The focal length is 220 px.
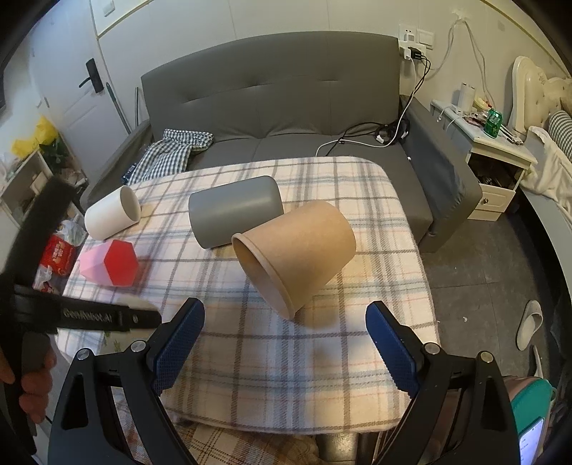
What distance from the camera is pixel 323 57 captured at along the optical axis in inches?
23.31

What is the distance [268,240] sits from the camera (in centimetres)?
16.3

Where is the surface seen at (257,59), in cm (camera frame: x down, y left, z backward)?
(-68.6, 10.7, -62.3)

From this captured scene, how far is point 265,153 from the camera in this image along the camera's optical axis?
30.06 inches

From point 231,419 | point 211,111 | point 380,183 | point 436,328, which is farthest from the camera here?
point 211,111

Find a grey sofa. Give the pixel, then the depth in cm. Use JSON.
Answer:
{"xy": [271, 107], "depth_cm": 76.3}

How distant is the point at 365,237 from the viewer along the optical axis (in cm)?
25.4

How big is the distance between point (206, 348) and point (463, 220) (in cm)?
65.8

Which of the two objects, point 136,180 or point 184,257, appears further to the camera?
point 136,180

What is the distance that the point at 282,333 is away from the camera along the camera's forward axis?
0.646ft

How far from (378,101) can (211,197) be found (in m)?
0.800

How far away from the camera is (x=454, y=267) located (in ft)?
2.309

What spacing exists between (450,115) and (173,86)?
1.189 metres

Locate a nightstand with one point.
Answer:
(497, 150)

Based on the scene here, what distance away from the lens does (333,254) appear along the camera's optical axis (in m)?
0.178

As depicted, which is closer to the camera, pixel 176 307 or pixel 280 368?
pixel 280 368

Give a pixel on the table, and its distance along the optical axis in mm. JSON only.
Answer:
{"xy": [321, 357], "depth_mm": 178}

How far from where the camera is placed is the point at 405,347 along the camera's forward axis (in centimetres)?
7.0

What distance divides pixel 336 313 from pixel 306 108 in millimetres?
804

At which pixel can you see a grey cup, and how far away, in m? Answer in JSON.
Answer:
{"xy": [234, 211], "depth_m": 0.225}

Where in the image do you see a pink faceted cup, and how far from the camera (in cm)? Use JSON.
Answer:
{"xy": [109, 263], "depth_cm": 20.7}

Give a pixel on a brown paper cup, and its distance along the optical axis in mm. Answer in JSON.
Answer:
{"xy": [296, 250], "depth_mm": 163}

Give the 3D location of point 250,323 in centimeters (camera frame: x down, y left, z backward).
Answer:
(8.3, 3.6, -20.6)
